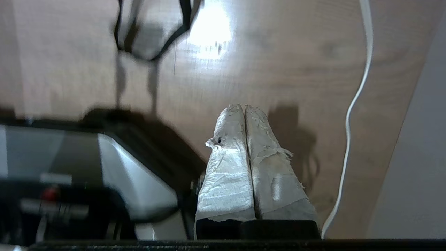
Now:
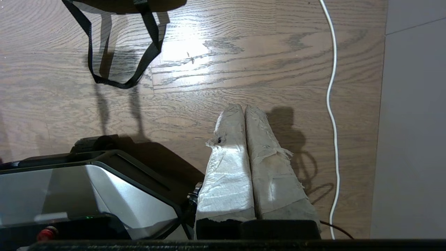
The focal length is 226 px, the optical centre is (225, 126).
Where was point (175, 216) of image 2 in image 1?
[175, 201]
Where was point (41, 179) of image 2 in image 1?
[52, 139]
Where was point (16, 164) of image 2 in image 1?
[30, 123]
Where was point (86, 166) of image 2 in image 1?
[98, 135]
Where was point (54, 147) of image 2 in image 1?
[66, 107]
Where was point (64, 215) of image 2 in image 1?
[69, 181]
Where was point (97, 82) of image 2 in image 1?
[119, 49]
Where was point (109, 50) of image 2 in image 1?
[137, 20]
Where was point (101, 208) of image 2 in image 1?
[106, 180]
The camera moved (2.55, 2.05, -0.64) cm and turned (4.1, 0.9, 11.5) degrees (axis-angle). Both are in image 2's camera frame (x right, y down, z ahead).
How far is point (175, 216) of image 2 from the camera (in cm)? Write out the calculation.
Match in image 1: (175, 201)
Lens distortion: small
With the camera's turn undone = (175, 201) rotated by (-4.1, -0.9, -11.5) degrees = (188, 229)
Parallax in x = 188 - 175 = 13 px
Pixels from centre = 188 - 225 = -37 px
Depth = (focal length · move right - pixels from centre · move ahead) / parallax = (226 · 2.55 - (-37) · (-0.64)) / 13 = (576.3 - 23.68) / 13 = 552.62 / 13 = 42.5 cm
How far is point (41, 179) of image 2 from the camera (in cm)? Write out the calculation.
Match in image 1: (52, 139)
Lens distortion: small
With the camera's turn undone = (52, 139) rotated by (-4.1, -0.9, -11.5) degrees = (52, 191)
Parallax in y = 191 - 179 = 12 px
Pixels from centre = 191 - 126 = 65 px
Depth = (focal length · move down - pixels from centre · move ahead) / parallax = (226 · 2.05 - 65 · (-0.64)) / 12 = (463.3 - (-41.6)) / 12 = 504.9 / 12 = 42.1 cm
